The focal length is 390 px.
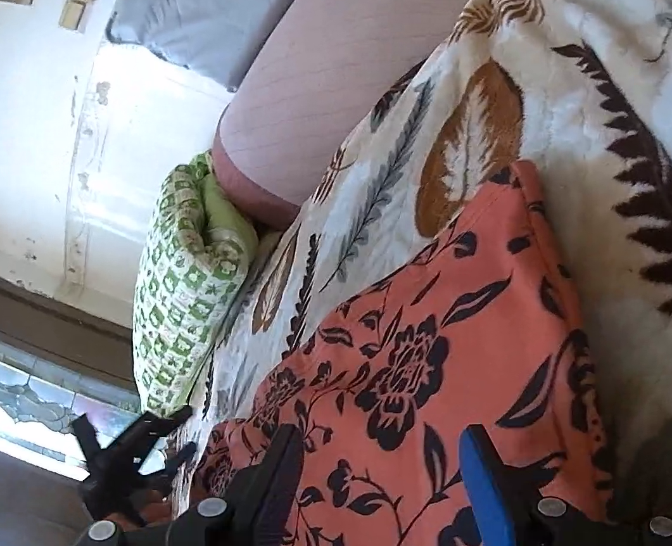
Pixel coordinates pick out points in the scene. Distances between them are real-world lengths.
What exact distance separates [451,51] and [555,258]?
301mm

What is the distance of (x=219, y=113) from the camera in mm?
868

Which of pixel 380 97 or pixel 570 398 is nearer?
pixel 570 398

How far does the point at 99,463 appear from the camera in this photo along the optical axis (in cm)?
32.1

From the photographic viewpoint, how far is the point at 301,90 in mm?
554

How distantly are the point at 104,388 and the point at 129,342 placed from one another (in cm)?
21.1

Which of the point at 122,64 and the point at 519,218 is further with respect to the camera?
the point at 122,64

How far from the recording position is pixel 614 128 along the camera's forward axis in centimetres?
16.1

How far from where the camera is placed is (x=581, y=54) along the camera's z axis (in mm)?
197

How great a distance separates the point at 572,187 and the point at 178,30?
0.75 metres

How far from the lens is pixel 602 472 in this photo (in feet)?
0.28

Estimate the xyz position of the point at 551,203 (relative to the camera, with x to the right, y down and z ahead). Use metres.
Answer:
(0.116, -0.042, 0.188)

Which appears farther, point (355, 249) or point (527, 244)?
point (355, 249)

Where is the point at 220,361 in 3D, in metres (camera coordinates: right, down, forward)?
(-0.210, 0.152, 0.663)

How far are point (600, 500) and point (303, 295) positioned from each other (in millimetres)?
396

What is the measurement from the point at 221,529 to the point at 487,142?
0.28 meters

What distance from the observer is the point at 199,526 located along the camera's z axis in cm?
6.6

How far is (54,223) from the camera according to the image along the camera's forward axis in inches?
42.54

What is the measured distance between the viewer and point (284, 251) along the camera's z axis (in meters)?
0.61

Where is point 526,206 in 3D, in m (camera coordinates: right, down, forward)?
(0.088, -0.034, 0.167)

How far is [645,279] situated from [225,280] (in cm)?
60.3

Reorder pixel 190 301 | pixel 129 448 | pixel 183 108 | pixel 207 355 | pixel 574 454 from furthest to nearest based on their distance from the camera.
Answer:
pixel 183 108, pixel 207 355, pixel 190 301, pixel 129 448, pixel 574 454

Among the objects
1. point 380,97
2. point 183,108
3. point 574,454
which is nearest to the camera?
point 574,454
